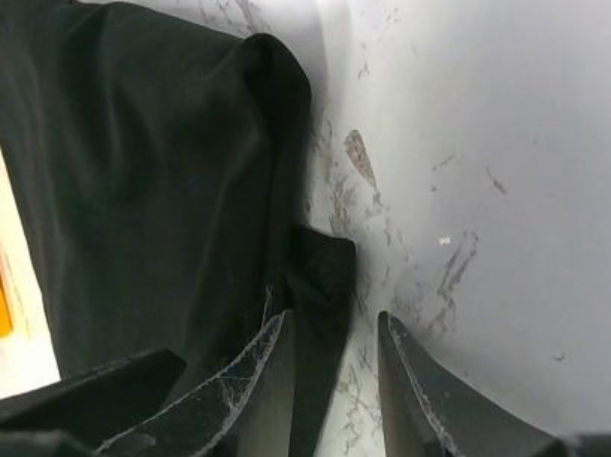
The distance from the camera to the point at (577,132) comes out to 104 mm.
Between the point at (299,100) and the point at (605,187), the one lying at greater depth is the point at (299,100).
Seen from the camera, the point at (448,114) lies at a depth of 126 mm.
The distance between the lens and the point at (566,369) is 113 mm.
